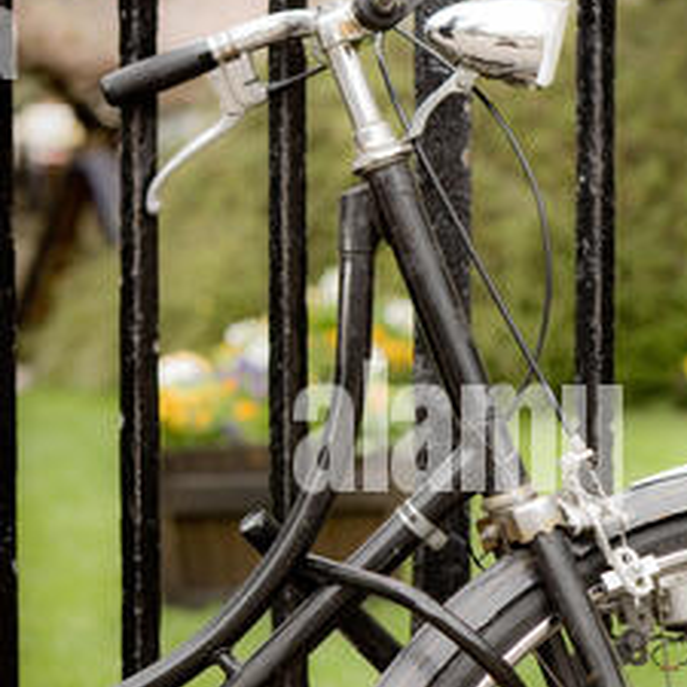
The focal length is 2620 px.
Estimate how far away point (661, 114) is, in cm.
607.5
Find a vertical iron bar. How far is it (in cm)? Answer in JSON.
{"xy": [450, 563], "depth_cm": 211.1}
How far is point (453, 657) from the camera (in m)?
1.841
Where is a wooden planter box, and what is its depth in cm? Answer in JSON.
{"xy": [227, 502], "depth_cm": 483.4}
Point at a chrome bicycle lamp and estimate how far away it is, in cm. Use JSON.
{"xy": [502, 38], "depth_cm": 182.6}
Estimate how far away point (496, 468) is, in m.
1.858
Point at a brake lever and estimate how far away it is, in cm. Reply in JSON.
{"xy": [233, 108], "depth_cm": 185.4}
